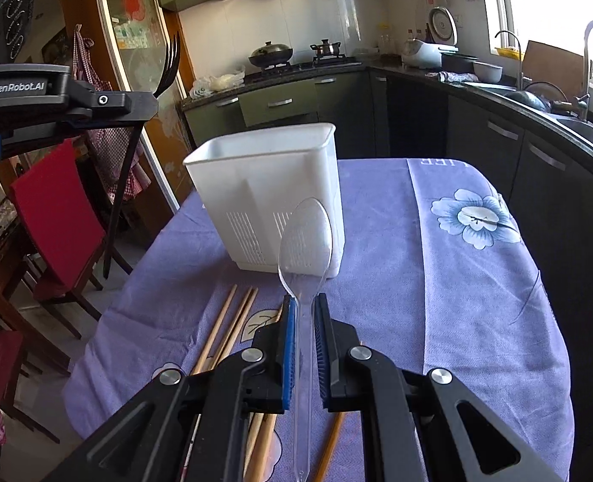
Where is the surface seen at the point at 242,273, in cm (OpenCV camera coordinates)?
(-6.9, 4.1, 33.1)

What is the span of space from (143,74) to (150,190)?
0.684m

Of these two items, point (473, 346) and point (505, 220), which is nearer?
point (473, 346)

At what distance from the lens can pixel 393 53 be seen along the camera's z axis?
1.707 meters

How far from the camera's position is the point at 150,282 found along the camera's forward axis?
13.84 inches

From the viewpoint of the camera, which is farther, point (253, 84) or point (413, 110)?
point (253, 84)

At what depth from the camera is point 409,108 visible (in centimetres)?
111.6

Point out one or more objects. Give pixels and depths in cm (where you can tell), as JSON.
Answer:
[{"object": "white holder", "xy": [260, 174], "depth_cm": 21.5}, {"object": "clear plastic spoon", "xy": [306, 237]}, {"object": "red chair", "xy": [56, 225]}, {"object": "purple floral cloth", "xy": [473, 301], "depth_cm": 22.8}, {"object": "fork", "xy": [117, 200], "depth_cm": 12.5}]

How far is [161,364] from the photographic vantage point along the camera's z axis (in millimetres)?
246

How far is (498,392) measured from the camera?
15.0cm

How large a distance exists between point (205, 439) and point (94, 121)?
15.5 cm

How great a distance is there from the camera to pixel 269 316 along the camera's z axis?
27.5 centimetres

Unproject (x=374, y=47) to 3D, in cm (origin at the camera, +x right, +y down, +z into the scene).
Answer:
(67.7, -169.8, 175.7)

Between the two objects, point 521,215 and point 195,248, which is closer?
point 195,248

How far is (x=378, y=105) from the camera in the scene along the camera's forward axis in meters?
1.516

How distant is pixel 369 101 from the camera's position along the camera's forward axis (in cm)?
158.4

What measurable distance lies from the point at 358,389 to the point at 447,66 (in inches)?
55.86

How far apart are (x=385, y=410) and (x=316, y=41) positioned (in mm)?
2388
